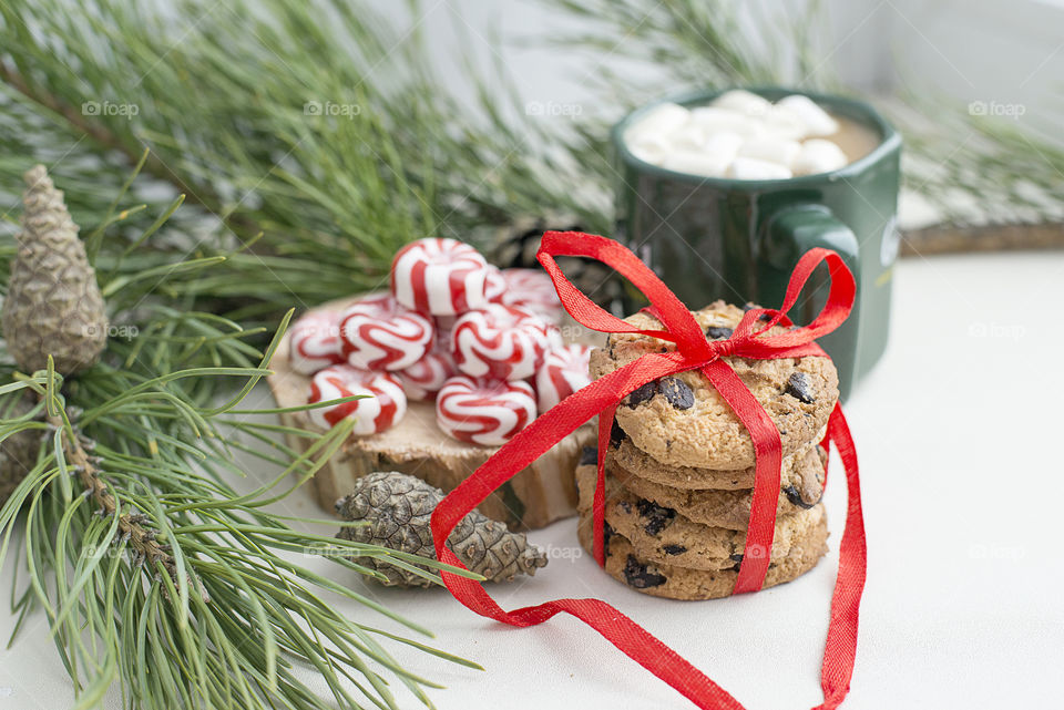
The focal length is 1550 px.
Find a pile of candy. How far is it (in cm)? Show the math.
Position in the image: (443, 347)
Endpoints: (290, 356), (587, 347)
Apparent size = √((587 − 290)² + (356 − 347)²) = 297 px
Physical size ≈ 8.3 cm
Depth = focal length × physical size / apparent size = 1550 × 8.3 / 297 = 43.3 cm
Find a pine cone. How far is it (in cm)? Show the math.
Position in the image: (413, 532)
Endpoints: (338, 501), (542, 565)
Apparent size = √((542 − 338)² + (565 − 501)²) = 214 px
Physical size ≈ 5.4 cm
Depth = focal length × physical size / apparent size = 1550 × 5.4 / 214 = 39.1 cm
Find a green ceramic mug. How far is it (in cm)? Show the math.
Position in the image: (773, 229)
Endpoints: (620, 194), (894, 258)
Apparent size = √((894 − 620)² + (258 − 194)²) = 281 px
Physical size ≈ 8.2 cm
Depth = focal length × physical size / apparent size = 1550 × 8.2 / 281 = 45.2 cm
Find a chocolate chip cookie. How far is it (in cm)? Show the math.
Position in the image: (681, 531)
Endpoints: (579, 511), (802, 544)
Apparent size = √((802 − 579)² + (544 − 511)²) = 225 px
Physical size ≈ 5.7 cm
Depth = focal length × physical size / apparent size = 1550 × 5.7 / 225 = 39.3 cm
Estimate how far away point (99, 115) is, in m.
0.474
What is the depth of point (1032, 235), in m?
0.549
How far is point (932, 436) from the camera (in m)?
0.454
